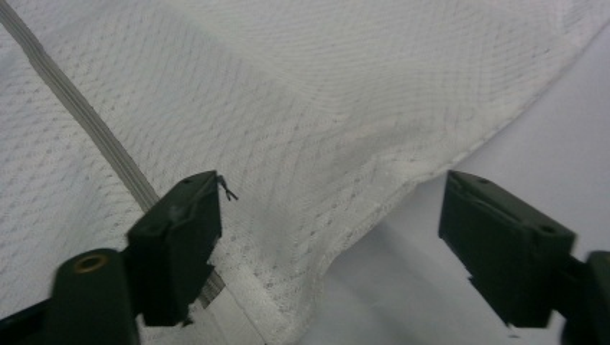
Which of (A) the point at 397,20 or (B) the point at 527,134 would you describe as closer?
(B) the point at 527,134

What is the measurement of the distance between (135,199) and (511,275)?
0.150 metres

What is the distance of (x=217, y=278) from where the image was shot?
12.0 cm

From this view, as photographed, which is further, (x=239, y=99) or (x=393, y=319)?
(x=239, y=99)

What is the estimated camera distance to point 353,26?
0.693 feet

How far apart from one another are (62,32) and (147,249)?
0.685 feet

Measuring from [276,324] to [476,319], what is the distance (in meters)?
0.080

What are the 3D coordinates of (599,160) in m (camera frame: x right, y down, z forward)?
(0.142, -0.006, 0.150)

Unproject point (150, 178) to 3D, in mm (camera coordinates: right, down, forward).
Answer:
(-78, 3, 157)

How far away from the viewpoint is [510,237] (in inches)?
2.76

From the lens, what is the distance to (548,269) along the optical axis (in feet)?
0.214

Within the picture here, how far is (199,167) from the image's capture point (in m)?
0.161

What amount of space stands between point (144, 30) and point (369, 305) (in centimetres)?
21.1

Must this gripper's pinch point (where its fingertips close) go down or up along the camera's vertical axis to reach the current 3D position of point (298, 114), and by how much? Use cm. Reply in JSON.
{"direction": "up", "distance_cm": 3.8}

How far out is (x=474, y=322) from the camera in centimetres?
12.4

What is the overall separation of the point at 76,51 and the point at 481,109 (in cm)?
24.5

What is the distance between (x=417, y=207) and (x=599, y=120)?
0.112 m

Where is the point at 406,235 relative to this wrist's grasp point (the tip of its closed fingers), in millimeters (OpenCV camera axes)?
(37, 22, 27)

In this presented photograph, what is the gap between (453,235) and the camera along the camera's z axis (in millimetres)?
90

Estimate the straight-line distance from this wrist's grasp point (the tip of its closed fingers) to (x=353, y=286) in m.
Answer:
0.046

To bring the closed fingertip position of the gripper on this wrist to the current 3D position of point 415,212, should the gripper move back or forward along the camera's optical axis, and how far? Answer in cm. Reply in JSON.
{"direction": "forward", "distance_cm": 2.5}

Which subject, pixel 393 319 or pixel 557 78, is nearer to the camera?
pixel 393 319

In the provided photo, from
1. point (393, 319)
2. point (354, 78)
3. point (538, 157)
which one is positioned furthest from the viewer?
point (354, 78)

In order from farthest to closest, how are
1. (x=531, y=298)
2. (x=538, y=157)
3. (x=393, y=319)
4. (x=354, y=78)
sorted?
1. (x=354, y=78)
2. (x=538, y=157)
3. (x=393, y=319)
4. (x=531, y=298)

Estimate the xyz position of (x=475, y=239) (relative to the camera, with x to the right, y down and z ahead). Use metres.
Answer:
(0.045, 0.018, 0.081)

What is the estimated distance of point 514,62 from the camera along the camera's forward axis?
0.619 ft

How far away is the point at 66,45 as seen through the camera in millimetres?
196
